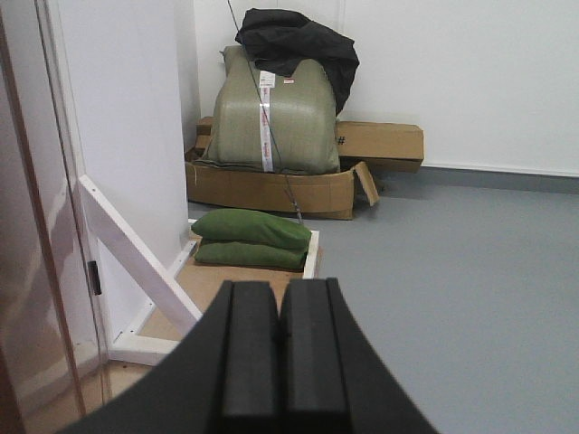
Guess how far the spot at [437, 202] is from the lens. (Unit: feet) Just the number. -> 7.8
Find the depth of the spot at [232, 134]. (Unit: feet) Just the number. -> 6.7
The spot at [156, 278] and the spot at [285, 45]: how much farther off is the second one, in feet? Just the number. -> 3.2
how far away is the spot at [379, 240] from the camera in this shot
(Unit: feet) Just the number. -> 6.6
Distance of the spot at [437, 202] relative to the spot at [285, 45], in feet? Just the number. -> 3.7
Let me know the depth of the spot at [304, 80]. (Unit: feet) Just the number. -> 7.0
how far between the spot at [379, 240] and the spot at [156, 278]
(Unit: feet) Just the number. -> 3.8
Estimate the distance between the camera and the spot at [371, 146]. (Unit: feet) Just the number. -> 7.5
